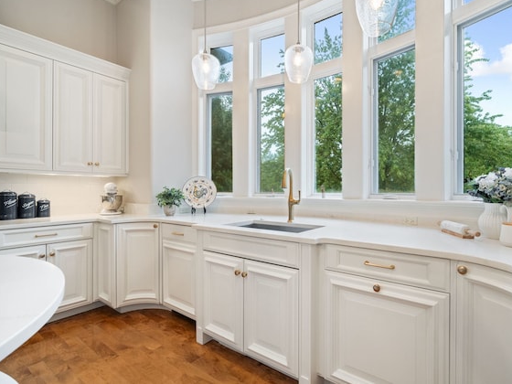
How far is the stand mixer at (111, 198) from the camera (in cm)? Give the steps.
Edge pixels: (111, 182), (111, 214)
True size ≈ 32.7 cm
Size in pixels = 214 − 182 = 32 px
Focal length ≈ 290 px
Distance from the camera = focal length × true size / size in pixels = 290 × 32.7 / 32 = 296.3 cm
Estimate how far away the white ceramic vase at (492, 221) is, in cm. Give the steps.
Edge pixels: (492, 203), (492, 239)
True size ≈ 19.0 cm
Size in pixels = 239 − 203 = 36 px
Distance from the camera = focal length × true size / size in pixels = 290 × 19.0 / 36 = 153.1 cm
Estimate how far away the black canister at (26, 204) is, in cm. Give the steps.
Edge pixels: (26, 193), (26, 218)
True size ≈ 22.3 cm
Size in pixels = 218 − 193 = 25 px
Distance from the camera = focal length × true size / size in pixels = 290 × 22.3 / 25 = 258.7 cm
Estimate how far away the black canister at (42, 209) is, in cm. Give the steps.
Edge pixels: (43, 199), (43, 217)
True size ≈ 16.6 cm
Size in pixels = 217 − 199 = 18 px
Distance from the camera = focal length × true size / size in pixels = 290 × 16.6 / 18 = 267.4 cm
